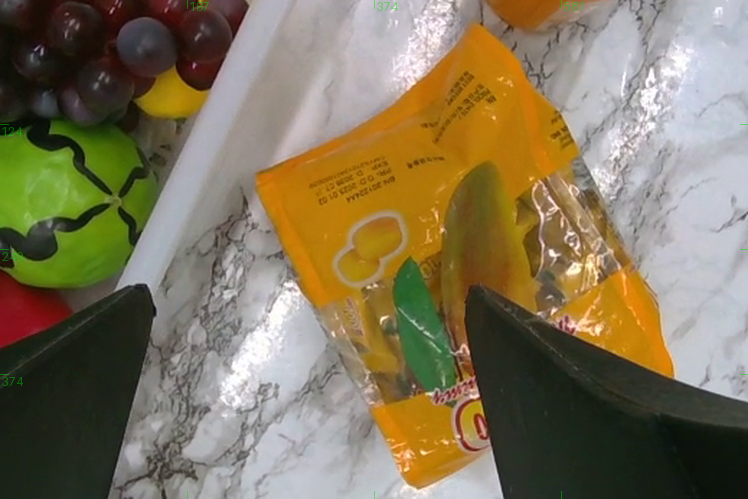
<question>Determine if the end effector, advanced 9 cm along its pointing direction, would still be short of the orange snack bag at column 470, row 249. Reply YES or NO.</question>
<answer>NO</answer>
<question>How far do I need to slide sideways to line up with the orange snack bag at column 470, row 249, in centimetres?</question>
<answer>6.3 cm to the right</answer>
